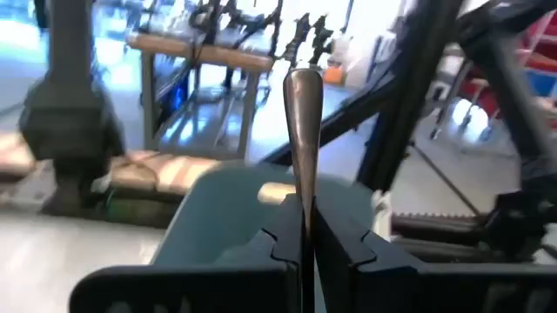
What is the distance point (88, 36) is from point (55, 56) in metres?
0.04

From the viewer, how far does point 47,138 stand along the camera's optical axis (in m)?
0.30

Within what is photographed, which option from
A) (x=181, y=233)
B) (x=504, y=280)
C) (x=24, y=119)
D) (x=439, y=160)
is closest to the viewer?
(x=504, y=280)

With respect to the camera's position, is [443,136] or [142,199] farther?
[443,136]

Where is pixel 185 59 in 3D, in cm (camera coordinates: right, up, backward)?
(-49.2, 51.8, -145.2)

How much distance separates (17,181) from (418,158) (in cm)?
261.0

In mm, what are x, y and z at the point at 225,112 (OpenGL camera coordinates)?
(-472, 403, -2413)

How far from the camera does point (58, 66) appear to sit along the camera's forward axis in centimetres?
31.1

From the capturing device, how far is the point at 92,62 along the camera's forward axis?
1.082ft

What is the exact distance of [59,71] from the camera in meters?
0.31

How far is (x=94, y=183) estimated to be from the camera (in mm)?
352

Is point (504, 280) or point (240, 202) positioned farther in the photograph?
point (240, 202)

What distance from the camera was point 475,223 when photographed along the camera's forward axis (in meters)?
0.39

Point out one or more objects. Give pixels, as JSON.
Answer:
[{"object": "dark-handled utensil", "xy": [303, 113]}]

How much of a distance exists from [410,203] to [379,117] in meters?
1.78

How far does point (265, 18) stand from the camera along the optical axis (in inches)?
74.81

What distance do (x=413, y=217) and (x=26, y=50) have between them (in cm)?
488.6

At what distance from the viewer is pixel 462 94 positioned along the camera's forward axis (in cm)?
283.6
